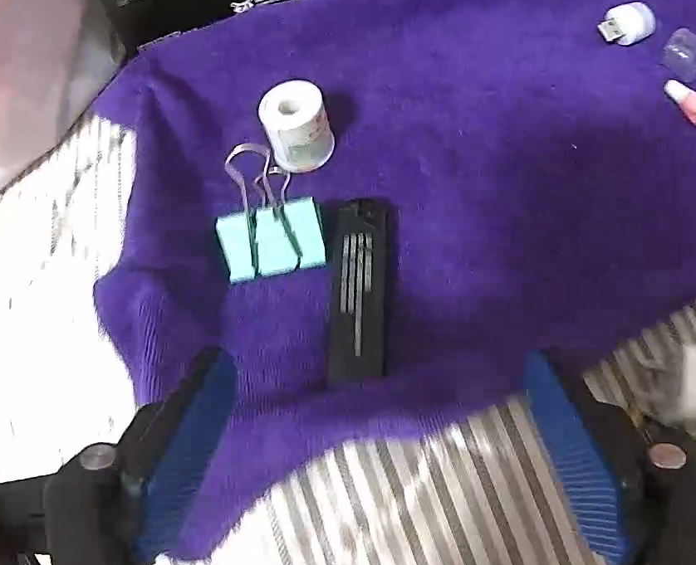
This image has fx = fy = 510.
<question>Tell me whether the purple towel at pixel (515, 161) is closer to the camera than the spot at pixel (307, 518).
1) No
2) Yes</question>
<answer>1) No</answer>
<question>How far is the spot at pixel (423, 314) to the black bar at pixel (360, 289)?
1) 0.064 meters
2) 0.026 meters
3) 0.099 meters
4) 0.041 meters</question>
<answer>2) 0.026 meters</answer>
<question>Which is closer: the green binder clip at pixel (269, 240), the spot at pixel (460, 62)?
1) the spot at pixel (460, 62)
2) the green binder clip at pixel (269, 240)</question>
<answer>2) the green binder clip at pixel (269, 240)</answer>
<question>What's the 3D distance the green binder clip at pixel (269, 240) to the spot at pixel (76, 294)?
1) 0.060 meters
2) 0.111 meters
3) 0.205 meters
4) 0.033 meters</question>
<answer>2) 0.111 meters</answer>
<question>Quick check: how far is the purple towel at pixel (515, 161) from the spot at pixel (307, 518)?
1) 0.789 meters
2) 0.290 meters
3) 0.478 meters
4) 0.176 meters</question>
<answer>4) 0.176 meters</answer>
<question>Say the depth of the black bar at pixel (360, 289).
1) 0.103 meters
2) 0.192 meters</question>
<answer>2) 0.192 meters</answer>
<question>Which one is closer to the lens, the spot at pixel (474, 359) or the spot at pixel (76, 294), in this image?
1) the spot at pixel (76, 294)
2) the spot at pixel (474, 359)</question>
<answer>2) the spot at pixel (474, 359)</answer>
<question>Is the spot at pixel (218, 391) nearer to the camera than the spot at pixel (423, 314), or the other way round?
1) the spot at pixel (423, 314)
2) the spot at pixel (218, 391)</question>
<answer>2) the spot at pixel (218, 391)</answer>
